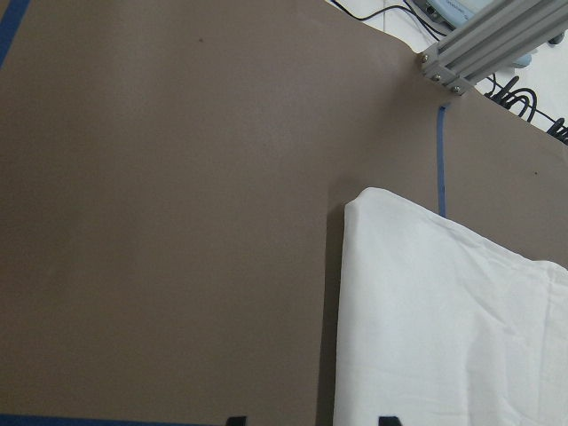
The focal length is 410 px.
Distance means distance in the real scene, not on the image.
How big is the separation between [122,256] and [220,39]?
0.200 metres

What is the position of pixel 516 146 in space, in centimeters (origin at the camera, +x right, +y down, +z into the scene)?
(30.3, -9.0, 53.8)

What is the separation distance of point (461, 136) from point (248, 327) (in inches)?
13.66

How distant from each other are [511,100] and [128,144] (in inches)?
24.89

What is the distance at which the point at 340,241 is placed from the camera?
13.80 inches

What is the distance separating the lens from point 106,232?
25.9 centimetres

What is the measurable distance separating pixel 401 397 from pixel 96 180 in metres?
0.283

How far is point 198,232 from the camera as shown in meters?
0.289

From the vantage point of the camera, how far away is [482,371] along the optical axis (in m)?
0.389

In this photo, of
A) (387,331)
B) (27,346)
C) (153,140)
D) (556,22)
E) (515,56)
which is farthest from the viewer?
(515,56)

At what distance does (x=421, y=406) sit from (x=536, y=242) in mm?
281

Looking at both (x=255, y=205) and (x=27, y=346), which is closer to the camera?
(x=27, y=346)

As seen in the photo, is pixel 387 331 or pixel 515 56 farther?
pixel 515 56

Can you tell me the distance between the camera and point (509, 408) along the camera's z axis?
39.3cm

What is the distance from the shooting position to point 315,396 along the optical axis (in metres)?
0.299

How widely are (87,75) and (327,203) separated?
0.674ft

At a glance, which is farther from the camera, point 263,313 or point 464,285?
point 464,285

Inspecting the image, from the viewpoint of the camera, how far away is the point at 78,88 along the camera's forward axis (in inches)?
10.83

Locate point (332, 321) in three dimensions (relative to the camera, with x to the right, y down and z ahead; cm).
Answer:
(3.8, 8.4, 32.5)

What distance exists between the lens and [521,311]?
44.5cm

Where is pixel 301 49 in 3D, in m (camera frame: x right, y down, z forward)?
(0.016, -0.157, 0.390)

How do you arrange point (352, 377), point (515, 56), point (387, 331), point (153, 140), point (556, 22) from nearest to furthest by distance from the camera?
point (153, 140)
point (352, 377)
point (387, 331)
point (556, 22)
point (515, 56)

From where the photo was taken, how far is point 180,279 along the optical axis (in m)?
0.274
